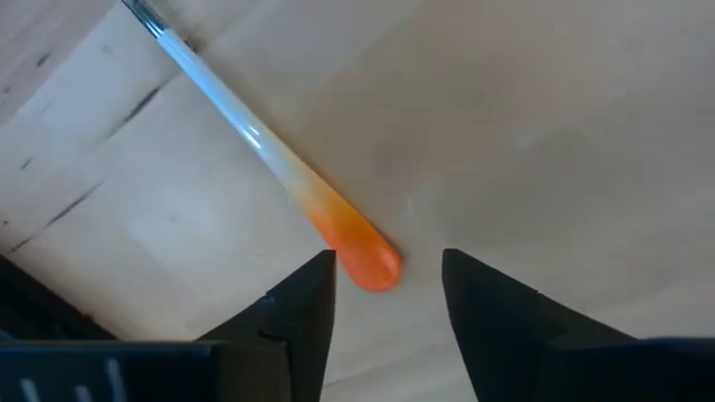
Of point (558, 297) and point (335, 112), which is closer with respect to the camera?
point (335, 112)

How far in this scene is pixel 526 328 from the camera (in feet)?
0.21

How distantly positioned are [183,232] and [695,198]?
0.15m

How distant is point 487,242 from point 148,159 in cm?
10.3

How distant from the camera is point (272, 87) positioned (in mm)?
91

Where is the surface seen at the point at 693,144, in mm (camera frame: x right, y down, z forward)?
(83, -15, 89)

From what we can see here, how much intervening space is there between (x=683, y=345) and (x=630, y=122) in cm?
7.0

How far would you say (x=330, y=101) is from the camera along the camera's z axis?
0.09 m

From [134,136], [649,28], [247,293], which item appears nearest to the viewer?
[649,28]

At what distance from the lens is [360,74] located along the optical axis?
0.288 feet

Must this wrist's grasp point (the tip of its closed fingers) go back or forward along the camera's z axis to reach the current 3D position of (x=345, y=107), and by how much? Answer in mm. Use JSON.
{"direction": "back", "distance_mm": 17}

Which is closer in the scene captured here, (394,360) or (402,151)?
(402,151)

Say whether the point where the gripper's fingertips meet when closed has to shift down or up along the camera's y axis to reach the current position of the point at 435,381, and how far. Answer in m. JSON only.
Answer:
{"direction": "down", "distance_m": 0.052}

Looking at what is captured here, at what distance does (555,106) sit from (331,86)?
0.181ft

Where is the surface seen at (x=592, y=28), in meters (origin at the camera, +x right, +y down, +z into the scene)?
(0.051, -0.039, 0.079)

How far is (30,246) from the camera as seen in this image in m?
0.13

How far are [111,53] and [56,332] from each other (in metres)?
0.11

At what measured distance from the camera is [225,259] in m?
0.12

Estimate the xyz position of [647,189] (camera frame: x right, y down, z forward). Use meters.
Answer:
(0.077, -0.004, 0.096)

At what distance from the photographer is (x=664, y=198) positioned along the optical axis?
0.319ft

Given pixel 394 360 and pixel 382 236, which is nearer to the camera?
pixel 382 236

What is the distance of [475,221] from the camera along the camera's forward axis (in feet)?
0.35

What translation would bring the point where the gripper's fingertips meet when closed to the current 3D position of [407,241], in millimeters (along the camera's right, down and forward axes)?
(4, -8, 2)

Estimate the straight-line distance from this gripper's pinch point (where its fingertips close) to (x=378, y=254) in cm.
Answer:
0.6

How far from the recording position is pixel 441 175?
10.0cm

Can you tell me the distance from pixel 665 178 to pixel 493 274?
0.05 m

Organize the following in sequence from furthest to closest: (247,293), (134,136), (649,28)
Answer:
(247,293), (134,136), (649,28)
